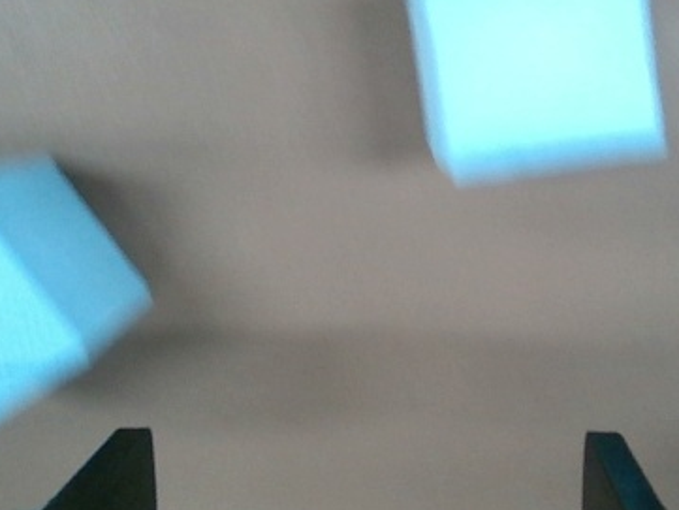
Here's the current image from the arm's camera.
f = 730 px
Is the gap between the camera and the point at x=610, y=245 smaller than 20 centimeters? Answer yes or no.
no
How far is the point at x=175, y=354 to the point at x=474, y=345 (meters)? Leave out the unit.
0.107
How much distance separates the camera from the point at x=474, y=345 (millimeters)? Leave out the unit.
266
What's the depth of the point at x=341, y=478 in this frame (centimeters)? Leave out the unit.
27.9
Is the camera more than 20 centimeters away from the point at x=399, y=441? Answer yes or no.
yes
